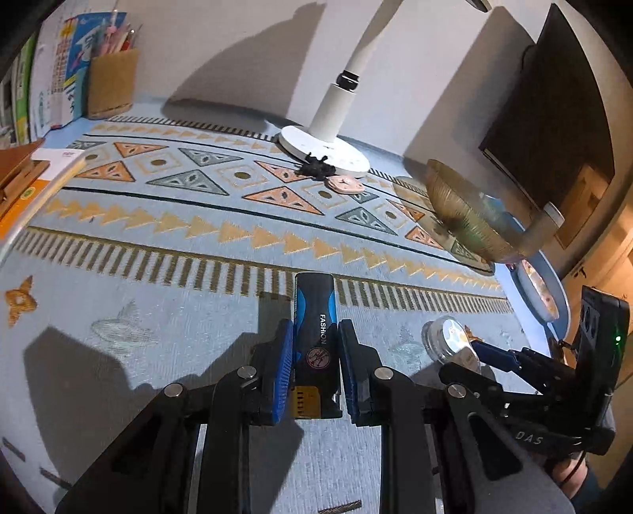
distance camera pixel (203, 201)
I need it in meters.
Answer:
0.197 meters
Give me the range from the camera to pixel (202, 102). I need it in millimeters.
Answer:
347 millimeters
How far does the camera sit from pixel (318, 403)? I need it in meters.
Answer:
0.093 meters
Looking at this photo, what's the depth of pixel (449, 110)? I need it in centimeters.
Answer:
39.8 centimeters
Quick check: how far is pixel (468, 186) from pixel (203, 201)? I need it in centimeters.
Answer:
53.3 centimeters
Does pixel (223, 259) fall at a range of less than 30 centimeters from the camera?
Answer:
Yes
